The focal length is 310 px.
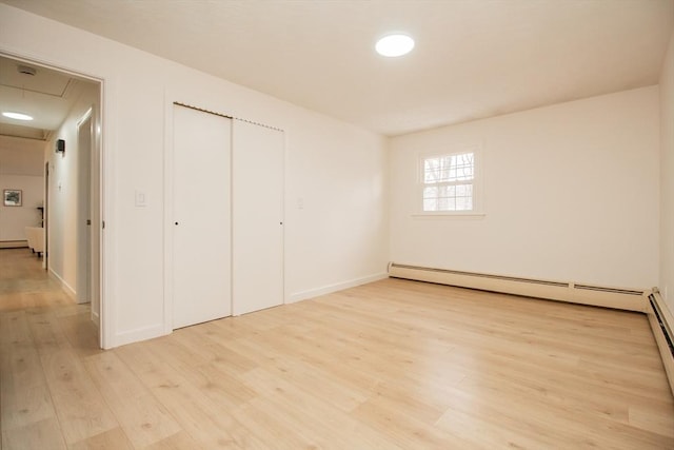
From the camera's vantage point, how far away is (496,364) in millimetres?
2234

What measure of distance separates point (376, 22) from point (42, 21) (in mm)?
2404

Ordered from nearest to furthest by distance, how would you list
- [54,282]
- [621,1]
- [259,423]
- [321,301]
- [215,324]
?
[259,423] → [621,1] → [215,324] → [321,301] → [54,282]

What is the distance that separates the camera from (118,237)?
2564 millimetres

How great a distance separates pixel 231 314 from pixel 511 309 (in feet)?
10.5

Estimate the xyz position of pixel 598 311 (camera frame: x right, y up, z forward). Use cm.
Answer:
(298, -98, 353)

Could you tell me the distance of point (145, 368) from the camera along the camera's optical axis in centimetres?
217

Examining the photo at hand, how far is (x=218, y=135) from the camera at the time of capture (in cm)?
323

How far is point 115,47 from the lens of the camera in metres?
2.54

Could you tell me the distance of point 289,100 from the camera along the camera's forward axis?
385 centimetres

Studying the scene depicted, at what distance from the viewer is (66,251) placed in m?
4.38

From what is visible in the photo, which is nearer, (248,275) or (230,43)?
(230,43)

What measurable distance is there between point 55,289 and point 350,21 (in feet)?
17.5

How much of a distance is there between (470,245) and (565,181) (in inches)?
56.9

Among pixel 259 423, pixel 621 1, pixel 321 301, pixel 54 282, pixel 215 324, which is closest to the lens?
pixel 259 423

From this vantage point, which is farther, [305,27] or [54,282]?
[54,282]

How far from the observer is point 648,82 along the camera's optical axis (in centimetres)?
331

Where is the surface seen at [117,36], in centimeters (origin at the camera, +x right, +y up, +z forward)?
(-175, 150, 247)

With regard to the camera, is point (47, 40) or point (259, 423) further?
point (47, 40)

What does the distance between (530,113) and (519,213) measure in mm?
1348

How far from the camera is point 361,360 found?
2.29 m

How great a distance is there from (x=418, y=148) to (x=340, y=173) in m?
1.56

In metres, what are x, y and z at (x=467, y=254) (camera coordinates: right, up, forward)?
(1.99, -0.45, 4.73)
